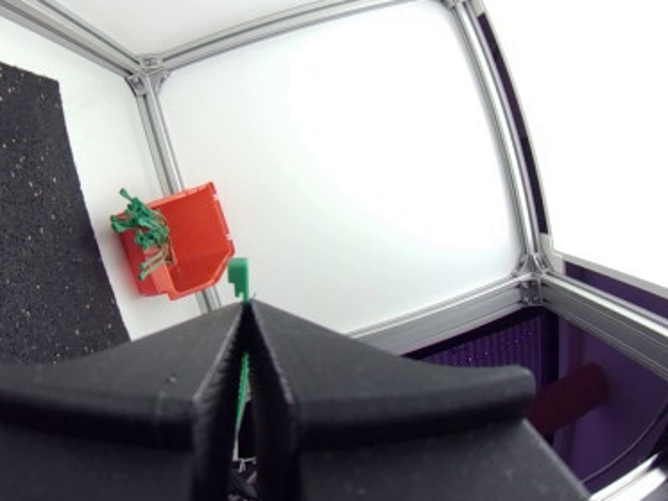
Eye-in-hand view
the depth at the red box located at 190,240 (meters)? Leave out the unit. 0.726
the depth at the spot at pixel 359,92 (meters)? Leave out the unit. 0.829
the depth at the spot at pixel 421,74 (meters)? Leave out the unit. 0.834
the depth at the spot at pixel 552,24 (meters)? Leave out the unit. 0.572
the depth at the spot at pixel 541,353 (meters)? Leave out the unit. 2.846
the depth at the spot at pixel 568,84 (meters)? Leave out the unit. 0.613
